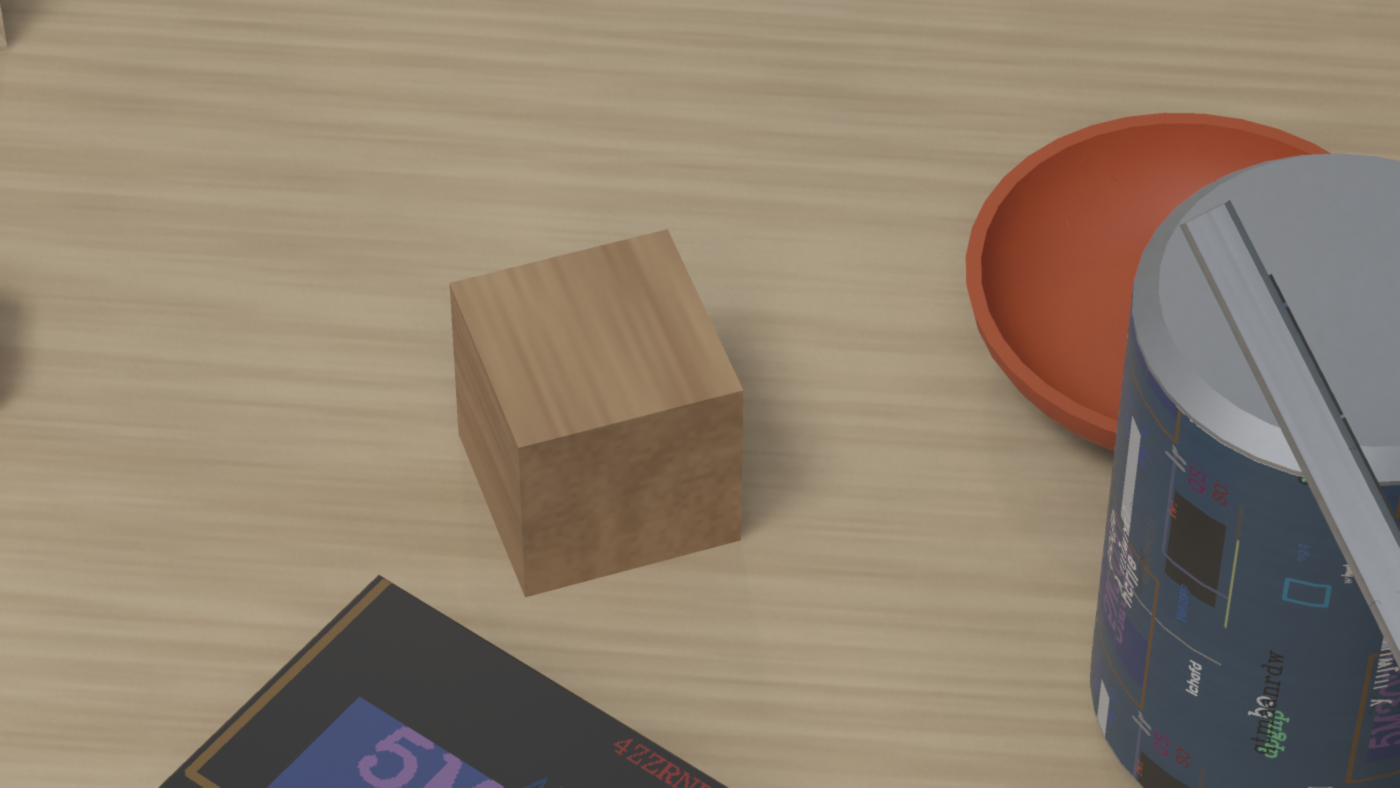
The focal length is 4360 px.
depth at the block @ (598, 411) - 31.2 in
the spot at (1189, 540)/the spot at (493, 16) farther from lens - the spot at (493, 16)
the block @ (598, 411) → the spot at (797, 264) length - 3.8 in
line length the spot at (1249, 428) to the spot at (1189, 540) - 1.3 in
